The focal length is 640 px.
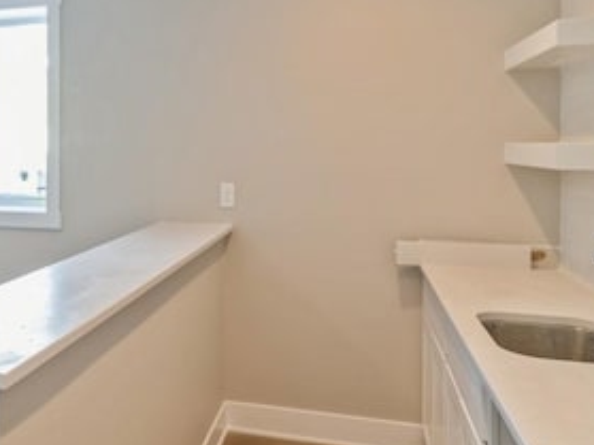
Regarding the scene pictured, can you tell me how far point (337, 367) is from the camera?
336 centimetres

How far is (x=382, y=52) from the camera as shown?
3.18 metres

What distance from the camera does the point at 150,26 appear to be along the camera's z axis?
3219 mm

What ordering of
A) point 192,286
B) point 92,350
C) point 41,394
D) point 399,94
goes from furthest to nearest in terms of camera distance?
point 399,94 → point 192,286 → point 92,350 → point 41,394

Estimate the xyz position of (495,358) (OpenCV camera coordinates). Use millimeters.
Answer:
(479, 338, 1845)

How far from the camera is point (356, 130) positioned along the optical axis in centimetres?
322

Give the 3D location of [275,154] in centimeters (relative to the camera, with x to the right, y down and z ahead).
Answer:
(-12, -35, 325)

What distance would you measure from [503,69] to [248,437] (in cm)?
214

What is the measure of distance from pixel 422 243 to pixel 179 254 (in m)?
1.26

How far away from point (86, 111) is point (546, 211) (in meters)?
2.27

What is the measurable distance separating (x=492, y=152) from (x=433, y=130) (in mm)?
269

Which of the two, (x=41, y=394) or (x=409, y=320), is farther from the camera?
(x=409, y=320)

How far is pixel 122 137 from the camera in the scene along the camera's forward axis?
3294 millimetres

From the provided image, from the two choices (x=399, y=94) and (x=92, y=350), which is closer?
(x=92, y=350)

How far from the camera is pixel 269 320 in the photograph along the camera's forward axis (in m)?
3.36

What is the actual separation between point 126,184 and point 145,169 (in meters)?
0.13

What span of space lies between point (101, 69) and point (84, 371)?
7.08 feet

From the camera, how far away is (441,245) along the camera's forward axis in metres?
3.15

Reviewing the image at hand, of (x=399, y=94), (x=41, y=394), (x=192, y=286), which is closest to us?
(x=41, y=394)

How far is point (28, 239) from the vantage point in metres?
3.43

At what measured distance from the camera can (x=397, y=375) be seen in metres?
3.35

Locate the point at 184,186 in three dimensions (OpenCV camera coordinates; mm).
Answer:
(-598, -192, 3306)

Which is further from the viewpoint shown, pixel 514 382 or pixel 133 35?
pixel 133 35
